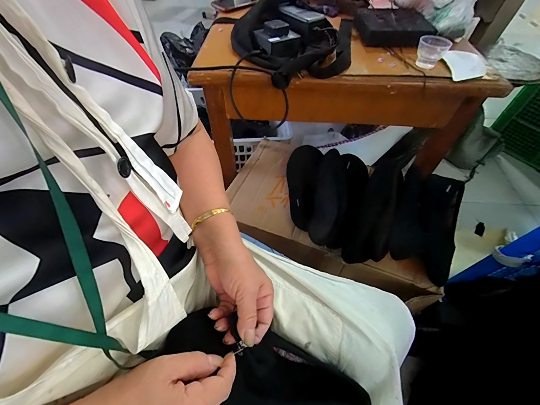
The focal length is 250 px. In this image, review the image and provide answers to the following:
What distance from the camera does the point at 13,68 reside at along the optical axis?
132mm

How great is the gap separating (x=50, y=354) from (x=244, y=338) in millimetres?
170

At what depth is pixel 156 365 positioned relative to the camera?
23.4 centimetres

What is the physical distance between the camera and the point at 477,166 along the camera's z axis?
106.6cm

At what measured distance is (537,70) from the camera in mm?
758

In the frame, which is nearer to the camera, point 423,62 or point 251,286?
point 251,286

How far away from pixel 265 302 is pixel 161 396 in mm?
137

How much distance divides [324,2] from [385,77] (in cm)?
38.7

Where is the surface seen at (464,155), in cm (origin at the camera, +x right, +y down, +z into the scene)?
(82.5, -19.9, 106.4)

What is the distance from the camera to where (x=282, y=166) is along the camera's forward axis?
2.397ft

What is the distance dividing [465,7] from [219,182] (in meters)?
0.624

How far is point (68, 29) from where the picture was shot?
6.30 inches

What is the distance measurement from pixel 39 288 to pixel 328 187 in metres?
0.500

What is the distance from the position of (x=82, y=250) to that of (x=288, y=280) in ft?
0.879

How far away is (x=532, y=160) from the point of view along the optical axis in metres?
1.154

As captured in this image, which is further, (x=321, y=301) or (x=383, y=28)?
(x=383, y=28)

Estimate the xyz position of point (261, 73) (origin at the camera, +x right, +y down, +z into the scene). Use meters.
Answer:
(-0.016, -0.247, 0.481)

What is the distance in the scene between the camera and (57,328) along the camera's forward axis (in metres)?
0.168

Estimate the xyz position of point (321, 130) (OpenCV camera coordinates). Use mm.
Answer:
(244, -344, 1192)

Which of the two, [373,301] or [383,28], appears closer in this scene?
[373,301]

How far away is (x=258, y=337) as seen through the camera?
30.1 cm

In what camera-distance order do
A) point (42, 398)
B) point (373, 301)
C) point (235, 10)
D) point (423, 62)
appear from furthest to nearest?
point (235, 10), point (423, 62), point (373, 301), point (42, 398)

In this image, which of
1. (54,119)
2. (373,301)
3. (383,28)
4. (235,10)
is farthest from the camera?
(235,10)
